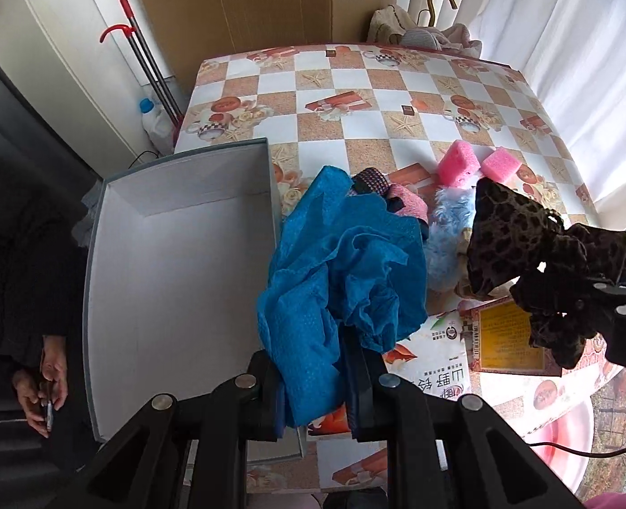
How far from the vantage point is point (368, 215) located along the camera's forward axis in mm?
108

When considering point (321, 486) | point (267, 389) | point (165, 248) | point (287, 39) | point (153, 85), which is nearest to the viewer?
point (267, 389)

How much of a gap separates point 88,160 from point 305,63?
1030mm

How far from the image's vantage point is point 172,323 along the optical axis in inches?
11.33

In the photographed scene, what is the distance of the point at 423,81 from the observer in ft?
1.370

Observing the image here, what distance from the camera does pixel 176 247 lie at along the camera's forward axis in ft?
1.048

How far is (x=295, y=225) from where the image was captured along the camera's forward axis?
0.104m

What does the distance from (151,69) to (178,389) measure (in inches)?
35.16

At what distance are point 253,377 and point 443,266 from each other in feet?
0.820

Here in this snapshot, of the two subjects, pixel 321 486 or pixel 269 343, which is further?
pixel 321 486

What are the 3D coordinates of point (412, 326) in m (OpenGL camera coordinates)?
(0.039, -0.029, -0.102)

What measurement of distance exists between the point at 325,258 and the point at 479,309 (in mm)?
258

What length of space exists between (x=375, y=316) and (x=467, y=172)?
0.277 meters

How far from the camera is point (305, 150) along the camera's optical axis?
365 mm

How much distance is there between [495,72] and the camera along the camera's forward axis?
1.442ft

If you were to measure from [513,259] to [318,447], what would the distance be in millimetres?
256

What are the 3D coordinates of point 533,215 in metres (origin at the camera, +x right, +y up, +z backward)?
(0.106, 0.019, -0.100)

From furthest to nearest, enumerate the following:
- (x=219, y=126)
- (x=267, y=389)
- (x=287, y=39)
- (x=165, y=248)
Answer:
(x=287, y=39)
(x=219, y=126)
(x=165, y=248)
(x=267, y=389)

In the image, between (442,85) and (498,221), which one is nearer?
(498,221)

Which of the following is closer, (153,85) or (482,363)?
(482,363)

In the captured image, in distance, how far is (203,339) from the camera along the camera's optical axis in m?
0.282

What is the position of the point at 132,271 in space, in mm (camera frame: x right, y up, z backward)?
(-230, -21, -297)

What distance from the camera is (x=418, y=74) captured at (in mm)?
423
